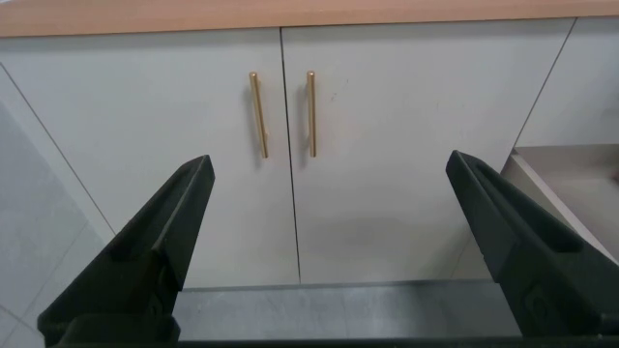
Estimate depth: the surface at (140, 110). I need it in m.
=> 0.473 m
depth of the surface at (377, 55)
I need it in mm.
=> 437 mm
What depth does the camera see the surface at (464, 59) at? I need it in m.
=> 0.448 m
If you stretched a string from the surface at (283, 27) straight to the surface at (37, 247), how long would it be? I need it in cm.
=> 52.7 cm
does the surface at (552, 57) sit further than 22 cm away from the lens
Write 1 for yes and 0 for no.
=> 1
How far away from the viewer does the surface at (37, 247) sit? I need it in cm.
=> 51.2 cm
